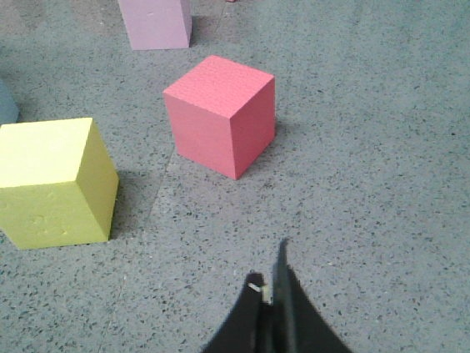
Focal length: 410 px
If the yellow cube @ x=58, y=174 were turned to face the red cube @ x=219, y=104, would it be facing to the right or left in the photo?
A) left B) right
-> B
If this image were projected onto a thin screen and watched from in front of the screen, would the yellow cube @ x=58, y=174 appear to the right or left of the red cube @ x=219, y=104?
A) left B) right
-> A
